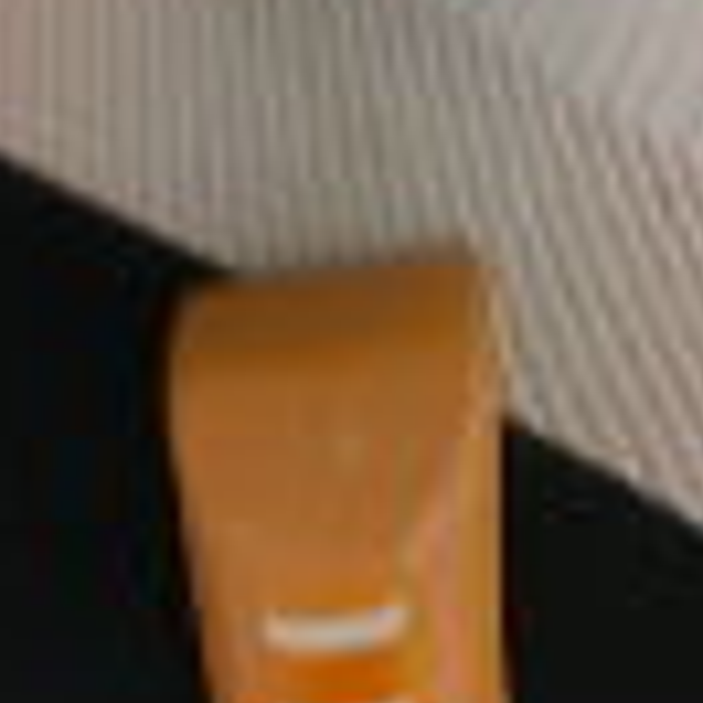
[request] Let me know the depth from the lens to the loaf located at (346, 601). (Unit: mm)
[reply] approx. 188 mm
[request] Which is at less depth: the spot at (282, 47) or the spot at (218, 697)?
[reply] the spot at (282, 47)
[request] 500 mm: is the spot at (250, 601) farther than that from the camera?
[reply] no
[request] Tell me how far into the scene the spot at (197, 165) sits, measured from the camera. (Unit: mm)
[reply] approx. 184 mm
